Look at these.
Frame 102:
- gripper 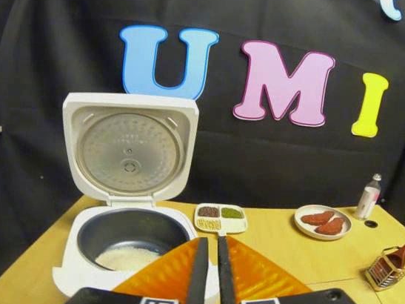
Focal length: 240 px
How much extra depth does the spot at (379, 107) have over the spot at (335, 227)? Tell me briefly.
0.132 m.
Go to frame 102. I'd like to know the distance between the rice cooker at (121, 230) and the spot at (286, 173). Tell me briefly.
Estimated: 0.650 m.
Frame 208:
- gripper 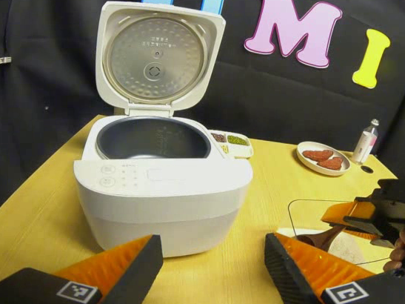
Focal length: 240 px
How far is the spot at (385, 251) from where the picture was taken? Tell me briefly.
Looks like 0.357 m.
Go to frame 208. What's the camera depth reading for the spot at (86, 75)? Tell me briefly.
About 0.776 m from the camera.
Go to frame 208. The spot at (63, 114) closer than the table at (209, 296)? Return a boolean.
false
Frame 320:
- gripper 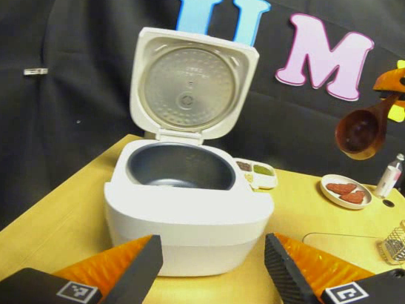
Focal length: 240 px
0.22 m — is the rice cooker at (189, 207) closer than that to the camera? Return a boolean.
false
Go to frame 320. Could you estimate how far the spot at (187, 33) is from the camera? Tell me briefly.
Roughly 0.403 m.
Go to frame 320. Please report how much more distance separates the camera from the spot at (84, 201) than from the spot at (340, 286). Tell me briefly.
The spot at (84, 201) is farther by 0.407 m.
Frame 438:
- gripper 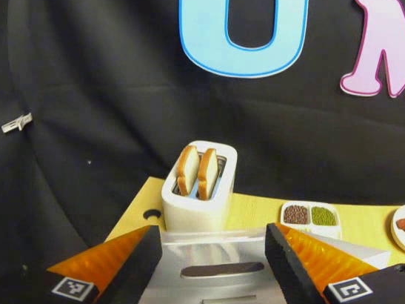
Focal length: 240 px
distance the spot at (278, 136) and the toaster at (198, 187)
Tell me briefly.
approx 0.276 m
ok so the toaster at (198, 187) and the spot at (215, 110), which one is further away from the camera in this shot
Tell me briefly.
The spot at (215, 110) is further away.
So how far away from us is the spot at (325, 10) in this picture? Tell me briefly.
Roughly 0.364 m.
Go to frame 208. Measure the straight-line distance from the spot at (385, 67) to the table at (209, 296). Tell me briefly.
Around 1.163 m, point to point.
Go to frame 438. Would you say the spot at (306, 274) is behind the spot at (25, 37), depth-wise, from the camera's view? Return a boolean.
false
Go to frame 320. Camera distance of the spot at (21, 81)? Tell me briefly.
Its depth is about 0.648 m.
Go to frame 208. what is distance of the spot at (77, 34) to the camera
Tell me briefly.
I'd say 0.676 m.
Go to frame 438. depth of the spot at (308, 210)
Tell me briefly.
Looks like 0.564 m.
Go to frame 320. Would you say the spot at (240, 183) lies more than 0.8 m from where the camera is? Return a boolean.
false
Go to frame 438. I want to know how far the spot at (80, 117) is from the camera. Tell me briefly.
0.649 m.
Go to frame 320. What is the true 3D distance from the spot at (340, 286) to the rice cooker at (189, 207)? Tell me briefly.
0.223 m
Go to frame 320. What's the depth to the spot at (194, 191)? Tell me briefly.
Roughly 0.311 m.
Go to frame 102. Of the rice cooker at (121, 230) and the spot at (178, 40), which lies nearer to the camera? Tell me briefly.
The rice cooker at (121, 230) is closest.
